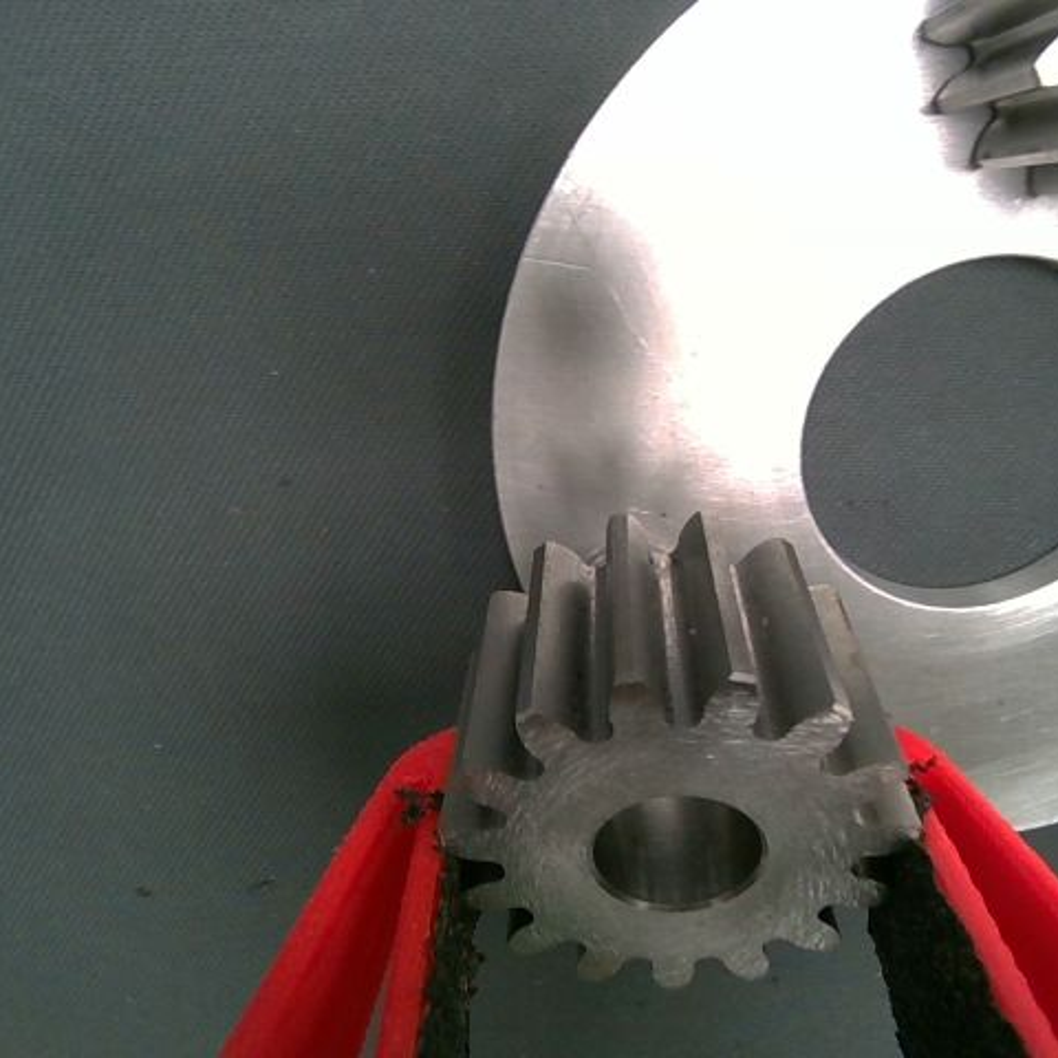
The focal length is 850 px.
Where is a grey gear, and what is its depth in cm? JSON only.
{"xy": [677, 776], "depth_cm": 7.1}
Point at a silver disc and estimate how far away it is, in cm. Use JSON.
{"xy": [765, 181], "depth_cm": 10.5}
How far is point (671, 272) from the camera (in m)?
0.109
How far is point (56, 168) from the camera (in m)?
0.113
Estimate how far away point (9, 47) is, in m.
0.108
